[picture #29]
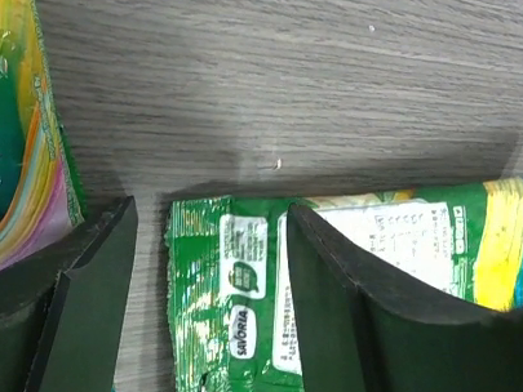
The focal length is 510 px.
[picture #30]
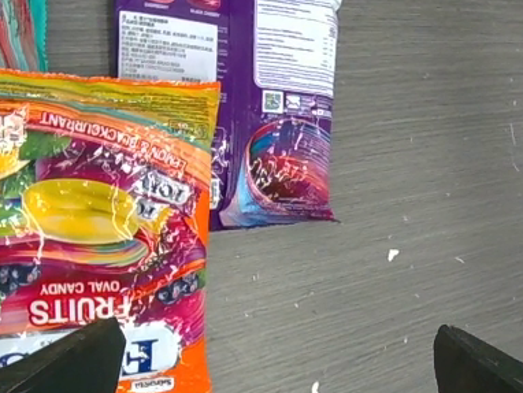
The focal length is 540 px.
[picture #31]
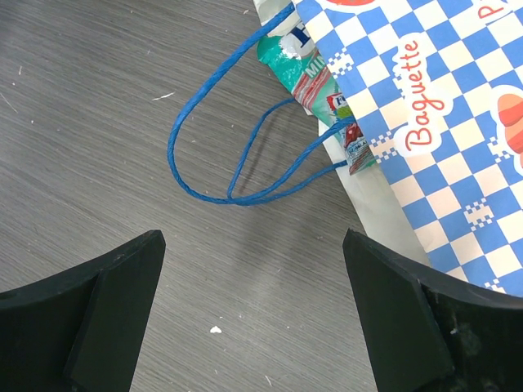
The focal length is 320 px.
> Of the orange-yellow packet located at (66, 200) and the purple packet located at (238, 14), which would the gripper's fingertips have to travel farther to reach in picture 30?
The purple packet
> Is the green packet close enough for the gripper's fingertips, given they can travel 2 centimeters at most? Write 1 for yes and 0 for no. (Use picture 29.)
0
